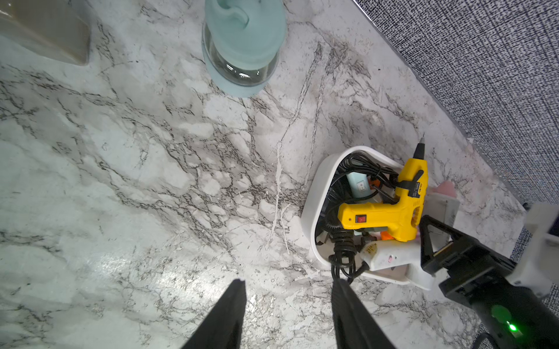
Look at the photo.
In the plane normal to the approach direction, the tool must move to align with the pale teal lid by 0.030 metres to the left and 0.119 metres up.
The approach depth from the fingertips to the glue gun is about 0.143 metres.
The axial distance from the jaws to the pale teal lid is 0.129 metres.
